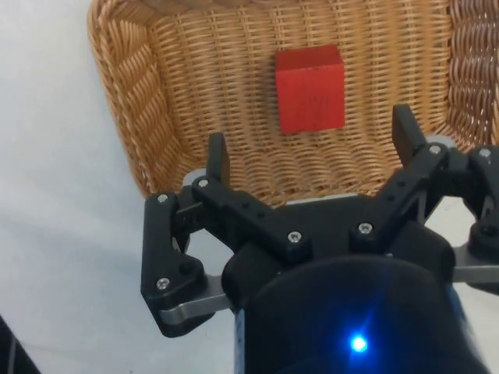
Prompt: How far should the jaws open to grab the red cube (m)?
Response: about 0.048m

Prompt: Quick one: depth of the woven wicker basket (m)?
Response: about 0.397m

